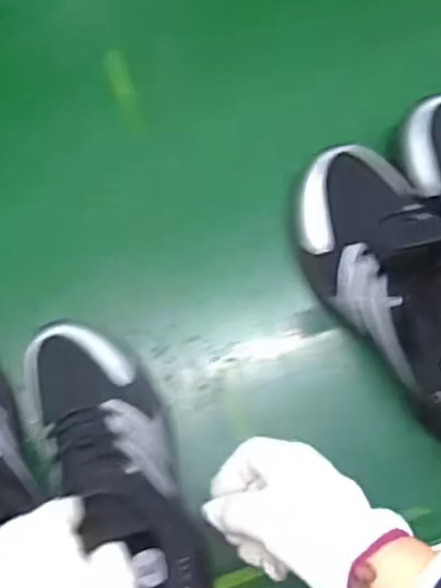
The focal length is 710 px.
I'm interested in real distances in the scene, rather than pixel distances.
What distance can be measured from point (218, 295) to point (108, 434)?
0.289 meters

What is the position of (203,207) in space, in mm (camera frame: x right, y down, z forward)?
(-19, -82, 743)

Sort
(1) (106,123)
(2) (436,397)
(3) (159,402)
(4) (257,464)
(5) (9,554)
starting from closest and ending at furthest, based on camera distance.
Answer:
1. (5) (9,554)
2. (4) (257,464)
3. (2) (436,397)
4. (3) (159,402)
5. (1) (106,123)

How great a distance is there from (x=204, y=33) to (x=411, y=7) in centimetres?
18.3

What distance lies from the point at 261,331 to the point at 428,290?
0.953 feet

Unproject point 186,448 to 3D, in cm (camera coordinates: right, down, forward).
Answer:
(-2.8, 12.7, 57.0)

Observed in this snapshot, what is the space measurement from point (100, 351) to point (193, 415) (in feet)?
0.323

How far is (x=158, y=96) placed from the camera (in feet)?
2.337

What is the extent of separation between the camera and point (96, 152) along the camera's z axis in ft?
2.325

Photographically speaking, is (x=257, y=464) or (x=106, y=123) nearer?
(x=257, y=464)

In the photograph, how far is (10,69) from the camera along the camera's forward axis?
66.7 cm

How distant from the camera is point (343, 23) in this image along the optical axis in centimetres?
69.8

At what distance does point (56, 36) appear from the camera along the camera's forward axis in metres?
0.673

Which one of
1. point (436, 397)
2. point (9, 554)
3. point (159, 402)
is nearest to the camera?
point (9, 554)

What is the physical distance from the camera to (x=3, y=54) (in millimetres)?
662

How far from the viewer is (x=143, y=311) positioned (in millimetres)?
738

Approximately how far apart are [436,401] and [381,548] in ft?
0.505

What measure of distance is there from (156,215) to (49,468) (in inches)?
12.79

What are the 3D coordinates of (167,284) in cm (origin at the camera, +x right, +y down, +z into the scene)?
(-5.6, -0.6, 74.4)

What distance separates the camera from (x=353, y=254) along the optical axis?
1.794ft

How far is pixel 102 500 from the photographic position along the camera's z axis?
0.435 metres

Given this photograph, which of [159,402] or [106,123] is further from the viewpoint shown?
[106,123]
